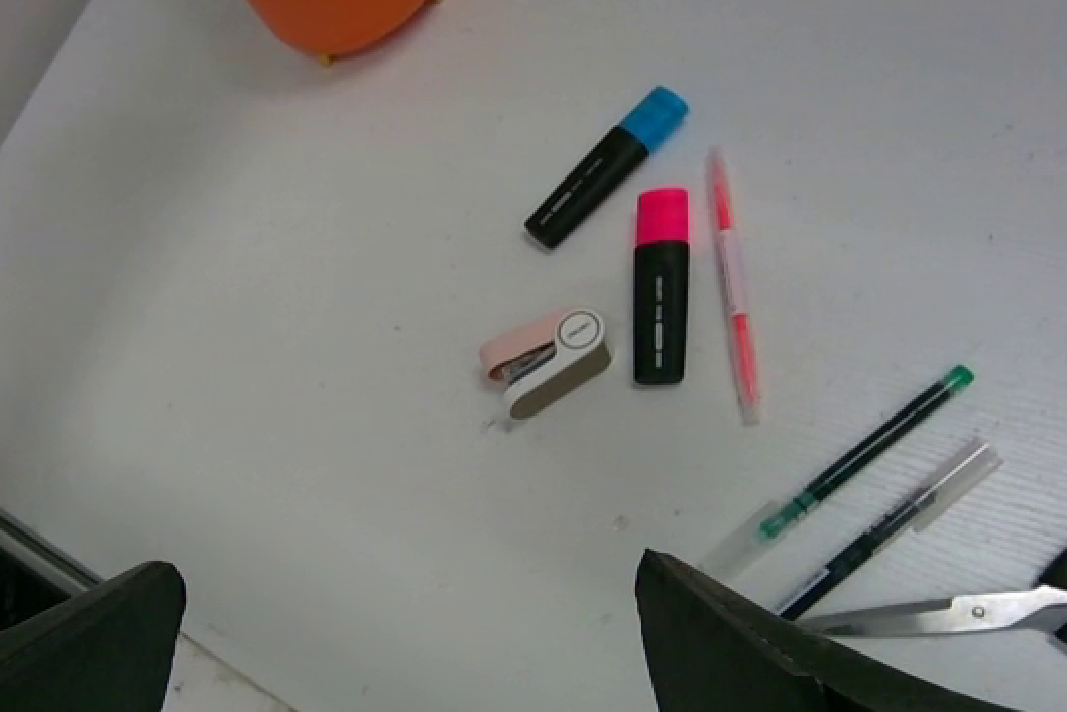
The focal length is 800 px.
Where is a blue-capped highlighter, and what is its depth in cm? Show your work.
Position in the image: (640, 134)
Edge pixels: (535, 238), (677, 95)
Size in the image = √((677 − 535)² + (238 − 95)²) = 202 px
Actual size ≈ 10.8 cm
Distance from the camera = focal length × actual size ÷ size in the image = 800 × 10.8 ÷ 202 = 42.8 cm
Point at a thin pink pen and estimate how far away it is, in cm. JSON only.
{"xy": [729, 245], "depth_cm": 40.1}
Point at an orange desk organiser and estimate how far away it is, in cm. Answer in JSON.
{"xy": [325, 21], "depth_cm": 50.9}
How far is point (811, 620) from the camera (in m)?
0.341
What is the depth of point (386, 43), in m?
0.544
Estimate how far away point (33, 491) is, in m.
0.543
